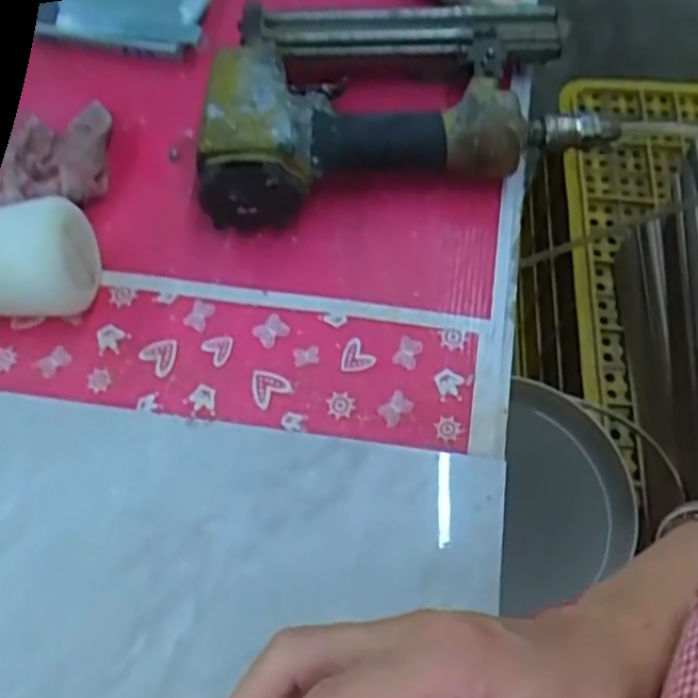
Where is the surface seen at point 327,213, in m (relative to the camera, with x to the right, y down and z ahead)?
(-0.013, -0.082, 0.443)

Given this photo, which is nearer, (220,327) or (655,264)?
(220,327)

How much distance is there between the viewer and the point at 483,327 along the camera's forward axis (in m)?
0.429

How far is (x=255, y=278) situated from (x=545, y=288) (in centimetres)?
68.1

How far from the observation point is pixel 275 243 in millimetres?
447

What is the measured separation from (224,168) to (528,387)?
1.486 ft

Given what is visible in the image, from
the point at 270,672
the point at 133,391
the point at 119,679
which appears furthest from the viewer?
the point at 133,391

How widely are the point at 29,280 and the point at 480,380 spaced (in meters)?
0.256

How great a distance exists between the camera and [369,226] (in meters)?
0.445

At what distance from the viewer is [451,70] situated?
482mm

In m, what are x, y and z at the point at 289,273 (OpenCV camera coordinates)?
(-0.036, -0.046, 0.448)

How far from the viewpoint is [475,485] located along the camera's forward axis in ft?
1.248

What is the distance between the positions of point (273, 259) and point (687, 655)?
0.308m

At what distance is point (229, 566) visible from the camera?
364 mm

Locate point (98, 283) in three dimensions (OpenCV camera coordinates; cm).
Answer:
(-14.8, -3.9, 43.7)

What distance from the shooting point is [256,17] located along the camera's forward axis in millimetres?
487

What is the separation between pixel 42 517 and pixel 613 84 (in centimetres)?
95.3

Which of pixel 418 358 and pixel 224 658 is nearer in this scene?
pixel 224 658

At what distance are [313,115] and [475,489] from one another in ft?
0.783

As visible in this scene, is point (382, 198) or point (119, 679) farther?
point (382, 198)

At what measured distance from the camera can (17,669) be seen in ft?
1.135

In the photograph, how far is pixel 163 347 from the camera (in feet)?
1.395

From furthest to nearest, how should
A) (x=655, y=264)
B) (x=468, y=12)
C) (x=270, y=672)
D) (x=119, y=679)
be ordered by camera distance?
(x=655, y=264) > (x=468, y=12) > (x=119, y=679) > (x=270, y=672)
